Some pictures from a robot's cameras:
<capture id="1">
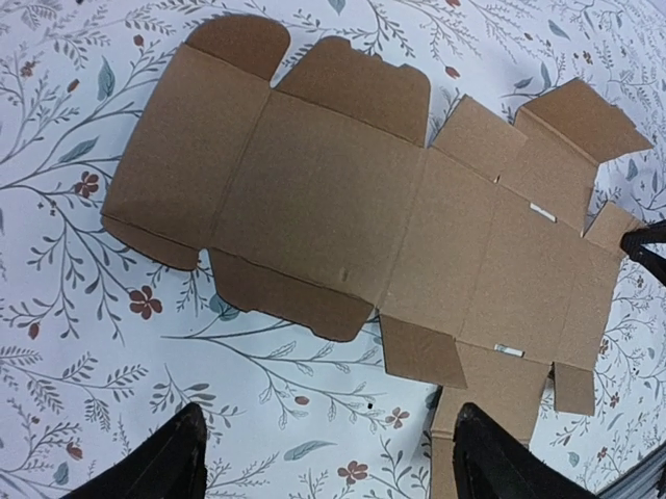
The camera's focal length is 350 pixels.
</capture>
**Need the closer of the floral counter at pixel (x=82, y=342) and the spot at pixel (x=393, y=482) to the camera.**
floral counter at pixel (x=82, y=342)

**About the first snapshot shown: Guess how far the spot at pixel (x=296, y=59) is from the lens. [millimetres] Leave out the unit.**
197

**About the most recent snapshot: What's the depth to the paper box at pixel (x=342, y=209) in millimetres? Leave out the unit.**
193

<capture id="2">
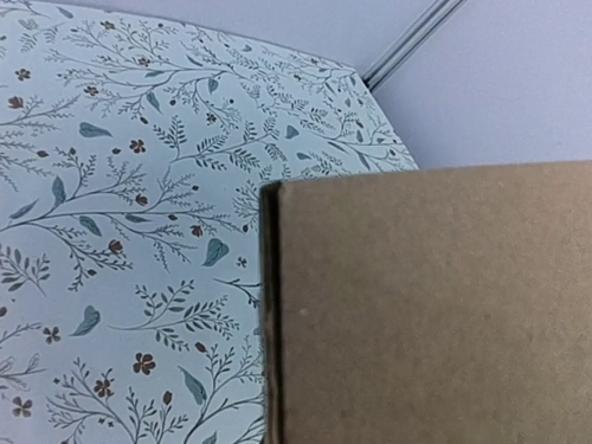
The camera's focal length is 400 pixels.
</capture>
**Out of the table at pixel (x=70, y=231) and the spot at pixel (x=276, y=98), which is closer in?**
table at pixel (x=70, y=231)

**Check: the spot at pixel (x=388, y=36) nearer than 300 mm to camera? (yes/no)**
no

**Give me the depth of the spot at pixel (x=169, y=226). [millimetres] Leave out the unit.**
336

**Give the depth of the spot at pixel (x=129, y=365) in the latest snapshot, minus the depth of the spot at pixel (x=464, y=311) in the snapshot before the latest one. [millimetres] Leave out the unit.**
44

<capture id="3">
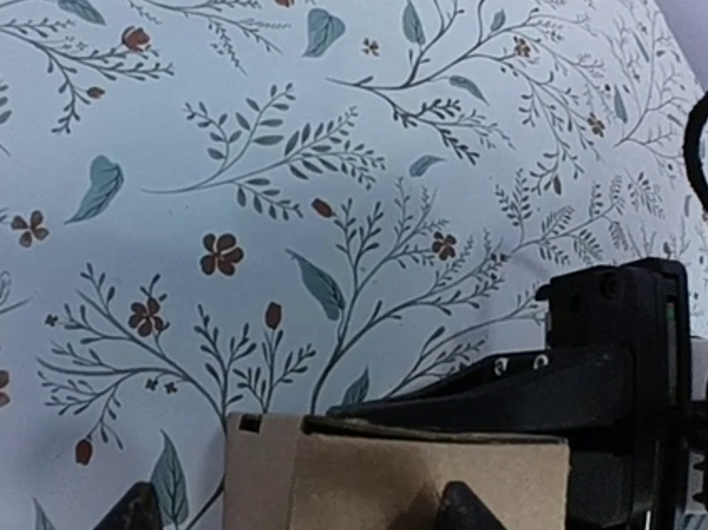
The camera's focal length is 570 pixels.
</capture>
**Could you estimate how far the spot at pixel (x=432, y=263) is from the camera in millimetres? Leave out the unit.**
252

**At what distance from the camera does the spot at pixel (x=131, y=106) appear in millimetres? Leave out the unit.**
196

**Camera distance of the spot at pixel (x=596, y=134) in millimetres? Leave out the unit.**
354

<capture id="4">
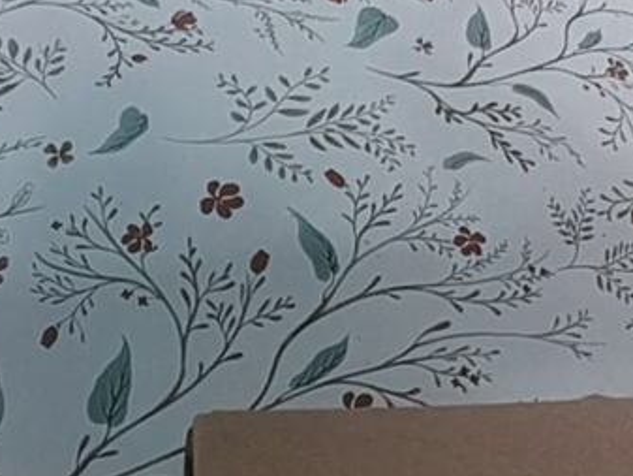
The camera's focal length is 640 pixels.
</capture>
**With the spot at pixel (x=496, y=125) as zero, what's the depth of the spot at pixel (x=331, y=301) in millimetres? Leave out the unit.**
-54

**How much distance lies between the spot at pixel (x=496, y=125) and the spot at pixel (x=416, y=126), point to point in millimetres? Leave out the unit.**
43

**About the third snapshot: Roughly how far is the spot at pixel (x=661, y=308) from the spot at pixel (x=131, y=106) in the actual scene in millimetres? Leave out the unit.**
192

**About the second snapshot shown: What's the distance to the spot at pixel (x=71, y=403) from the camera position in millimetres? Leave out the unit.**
217

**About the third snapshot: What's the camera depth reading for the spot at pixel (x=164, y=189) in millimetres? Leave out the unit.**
196

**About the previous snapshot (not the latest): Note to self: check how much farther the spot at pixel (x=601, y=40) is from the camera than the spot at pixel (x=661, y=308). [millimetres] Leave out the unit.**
253

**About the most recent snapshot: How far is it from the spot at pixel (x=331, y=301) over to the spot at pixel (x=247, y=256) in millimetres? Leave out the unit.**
36

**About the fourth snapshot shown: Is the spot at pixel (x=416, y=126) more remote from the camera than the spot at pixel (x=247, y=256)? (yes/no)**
yes

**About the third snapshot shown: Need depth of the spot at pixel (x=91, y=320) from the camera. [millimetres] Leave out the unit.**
172

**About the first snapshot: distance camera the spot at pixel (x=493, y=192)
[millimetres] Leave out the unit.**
220

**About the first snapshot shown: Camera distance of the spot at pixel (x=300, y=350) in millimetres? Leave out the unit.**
191

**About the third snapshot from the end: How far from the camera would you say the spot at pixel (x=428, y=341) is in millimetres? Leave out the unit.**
50

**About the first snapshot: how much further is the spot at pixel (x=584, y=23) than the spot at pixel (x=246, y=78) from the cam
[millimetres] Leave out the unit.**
88

